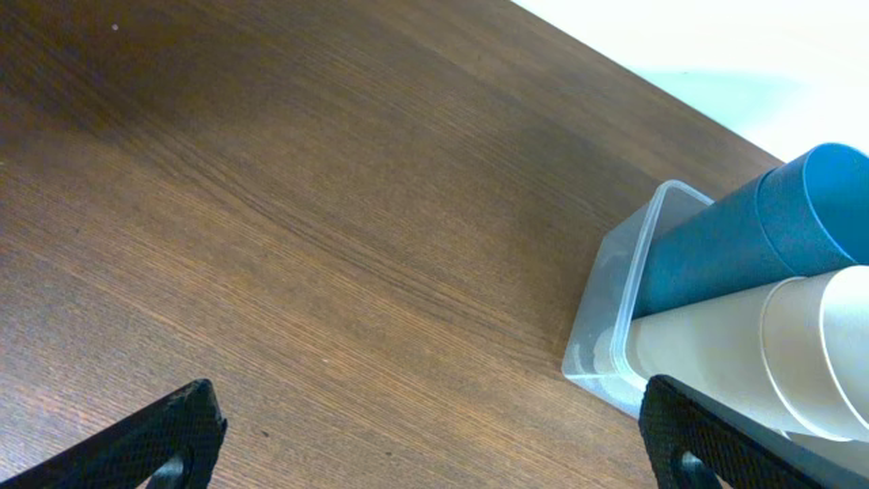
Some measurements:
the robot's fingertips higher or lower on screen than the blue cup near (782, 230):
lower
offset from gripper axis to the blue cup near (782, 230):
right 213 mm, down 37 mm
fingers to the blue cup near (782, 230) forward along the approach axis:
173 mm
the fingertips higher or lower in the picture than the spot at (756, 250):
lower
